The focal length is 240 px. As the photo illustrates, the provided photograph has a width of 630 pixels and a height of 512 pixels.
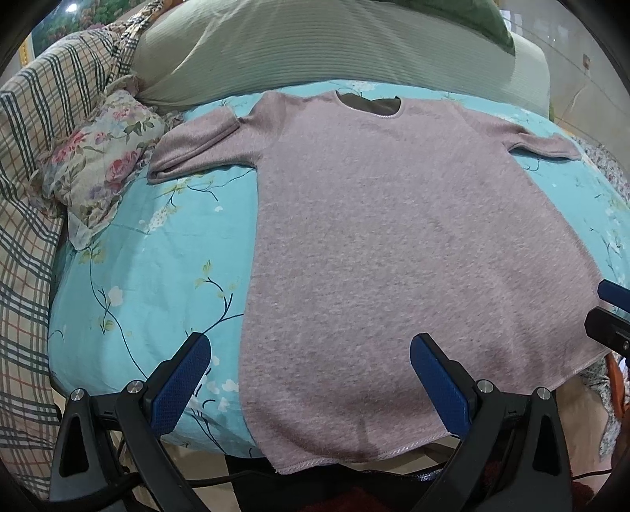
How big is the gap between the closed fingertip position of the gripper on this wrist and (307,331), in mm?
65

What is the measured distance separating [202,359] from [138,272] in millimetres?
235

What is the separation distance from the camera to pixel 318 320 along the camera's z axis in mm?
197

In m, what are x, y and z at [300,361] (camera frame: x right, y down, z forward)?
(-0.008, 0.076, 0.178)

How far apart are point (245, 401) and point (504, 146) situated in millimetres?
564

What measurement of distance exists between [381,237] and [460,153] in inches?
10.57

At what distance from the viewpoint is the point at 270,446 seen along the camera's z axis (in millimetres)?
149

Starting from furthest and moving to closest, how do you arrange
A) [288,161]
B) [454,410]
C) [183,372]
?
[288,161] → [183,372] → [454,410]

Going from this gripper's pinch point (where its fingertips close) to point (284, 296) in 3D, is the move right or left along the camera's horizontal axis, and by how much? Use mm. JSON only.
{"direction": "left", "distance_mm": 23}

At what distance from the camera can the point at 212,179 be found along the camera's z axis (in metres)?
0.35

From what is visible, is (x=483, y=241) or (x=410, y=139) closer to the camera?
(x=483, y=241)

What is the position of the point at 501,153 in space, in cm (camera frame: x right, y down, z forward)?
(35.5, -20.6, 31.2)

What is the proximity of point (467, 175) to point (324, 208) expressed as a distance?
23.9cm

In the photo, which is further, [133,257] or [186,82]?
[186,82]

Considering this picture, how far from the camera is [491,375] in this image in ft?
0.50

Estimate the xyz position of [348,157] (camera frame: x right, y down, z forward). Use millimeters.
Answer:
(57, -159, 337)

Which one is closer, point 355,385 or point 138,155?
point 355,385

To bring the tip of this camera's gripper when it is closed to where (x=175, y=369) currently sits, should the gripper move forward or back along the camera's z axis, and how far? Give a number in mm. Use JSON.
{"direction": "back", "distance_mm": 54}

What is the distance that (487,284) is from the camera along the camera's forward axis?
0.647 ft

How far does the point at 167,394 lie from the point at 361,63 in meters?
0.71

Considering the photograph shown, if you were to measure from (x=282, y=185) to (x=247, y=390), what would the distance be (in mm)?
245

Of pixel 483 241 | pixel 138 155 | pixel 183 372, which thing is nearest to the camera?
pixel 183 372

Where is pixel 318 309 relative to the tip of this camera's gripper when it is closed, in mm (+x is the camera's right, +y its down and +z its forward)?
(7, 4, 72)

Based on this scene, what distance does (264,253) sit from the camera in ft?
0.80

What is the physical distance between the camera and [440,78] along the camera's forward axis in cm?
46.2

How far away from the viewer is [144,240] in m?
0.29

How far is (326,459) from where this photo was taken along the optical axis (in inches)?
5.63
